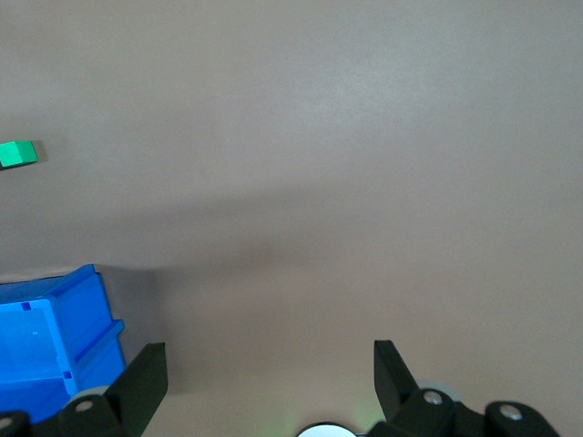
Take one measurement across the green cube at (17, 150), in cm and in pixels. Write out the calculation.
Actual span ≈ 3.8 cm
Opposite edges: (16, 141), (19, 165)
Span in pixels = √((19 - 16)² + (165 - 141)²) = 24 px
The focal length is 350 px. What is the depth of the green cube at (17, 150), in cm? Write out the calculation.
Depth = focal length × actual span / span in pixels = 350 × 3.8 / 24 = 55.4 cm
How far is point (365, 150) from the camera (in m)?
0.567
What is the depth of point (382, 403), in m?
0.134
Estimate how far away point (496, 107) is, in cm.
54.0
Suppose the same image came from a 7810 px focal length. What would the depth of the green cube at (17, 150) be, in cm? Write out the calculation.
Depth = focal length × actual span / span in pixels = 7810 × 3.8 / 24 = 1236.6 cm
